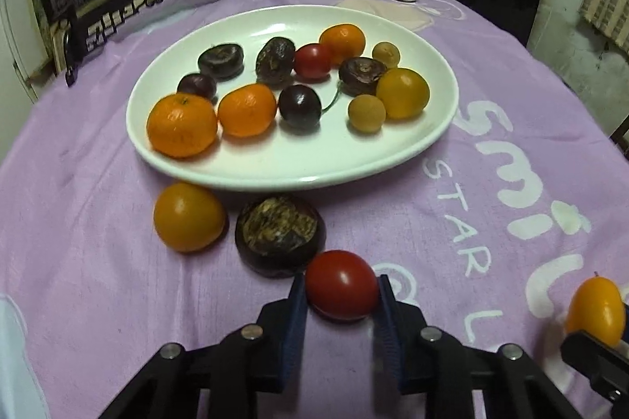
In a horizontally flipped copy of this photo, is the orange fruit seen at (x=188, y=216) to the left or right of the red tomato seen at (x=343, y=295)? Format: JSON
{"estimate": "right"}
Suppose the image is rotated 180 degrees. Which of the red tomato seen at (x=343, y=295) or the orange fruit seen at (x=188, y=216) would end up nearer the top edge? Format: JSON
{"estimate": "the red tomato"}
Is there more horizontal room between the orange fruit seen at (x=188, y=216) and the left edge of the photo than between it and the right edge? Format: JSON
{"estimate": "no"}
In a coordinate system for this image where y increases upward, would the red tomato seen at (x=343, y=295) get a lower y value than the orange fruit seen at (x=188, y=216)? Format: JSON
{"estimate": "yes"}
